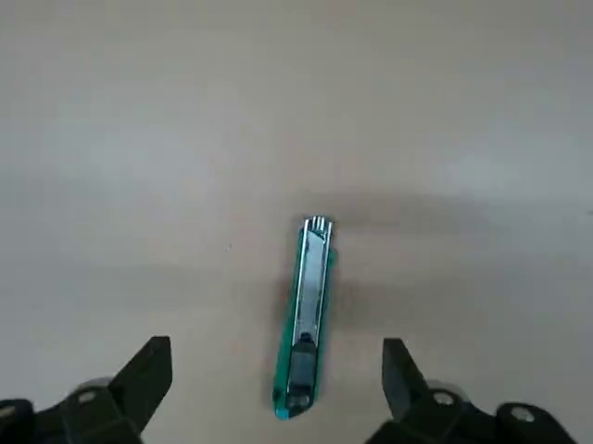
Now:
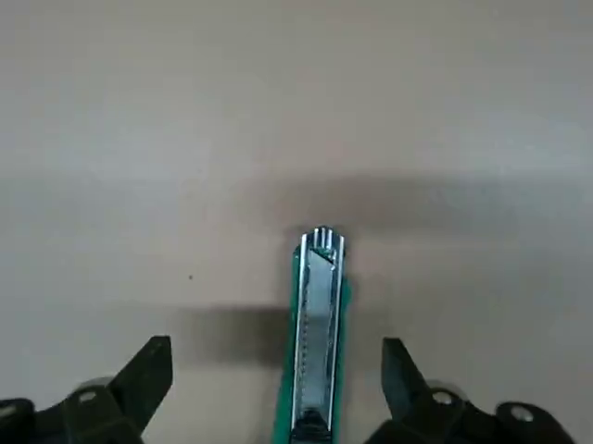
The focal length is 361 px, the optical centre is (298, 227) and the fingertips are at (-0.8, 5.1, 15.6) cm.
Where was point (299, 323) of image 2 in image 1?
[300, 287]
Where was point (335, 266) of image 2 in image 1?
[325, 242]
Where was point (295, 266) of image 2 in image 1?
[299, 244]
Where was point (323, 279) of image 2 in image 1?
[317, 252]
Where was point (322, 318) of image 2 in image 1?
[315, 282]
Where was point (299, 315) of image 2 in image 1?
[300, 282]
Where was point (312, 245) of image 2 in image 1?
[311, 228]
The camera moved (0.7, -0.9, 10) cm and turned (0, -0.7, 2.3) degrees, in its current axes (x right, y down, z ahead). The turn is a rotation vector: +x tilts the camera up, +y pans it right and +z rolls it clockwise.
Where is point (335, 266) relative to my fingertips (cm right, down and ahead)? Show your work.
Match in image 1: (325, 242)
Lens distortion: small
Without the rotation = (325, 242) rotated by (0, 0.7, -2.3) degrees = (330, 241)
Disparity in y = 241 - 266 = -25 px
Pixels from centre = 241 - 227 = 14 px
Depth = (focal length * move down - pixels from centre * move ahead) / disparity = (361 * (-0.9) - 14 * 10) / (-25) = (-324.9 - 140) / (-25) = -464.9 / (-25) = 18.6 cm
Right of the camera = (x - centre x) * depth / focal length = (335 - 298) * 18.6 / 361 = 1.9 cm
Down from the camera = (y - centre y) * depth / focal length = (266 - 227) * 18.6 / 361 = 2.0 cm
From the fingertips = (right, down, depth) - fingertips = (1.9, 2.0, 18.6) - (-0.8, 5.1, 15.6) = (2.7, -3.1, 3.0) cm
Between the fingers? no
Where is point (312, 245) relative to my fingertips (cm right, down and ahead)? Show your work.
Match in image 1: (311, 228)
Lens distortion: small
Without the rotation = (311, 228) rotated by (0, 0.7, -2.3) degrees = (315, 227)
Disparity in y = 227 - 245 = -18 px
Pixels from centre = 227 - 227 = 0 px
Depth = (focal length * move down - pixels from centre * move ahead) / disparity = (361 * (-0.9) - 0 * 10) / (-18) = (-324.9 - 0) / (-18) = -324.9 / (-18) = 18.0 cm
Right of the camera = (x - centre x) * depth / focal length = (312 - 298) * 18.0 / 361 = 0.7 cm
Down from the camera = (y - centre y) * depth / focal length = (245 - 227) * 18.0 / 361 = 0.9 cm
From the fingertips = (right, down, depth) - fingertips = (0.7, 0.9, 18.0) - (-0.8, 5.1, 15.6) = (1.5, -4.2, 2.4) cm
Between the fingers? no
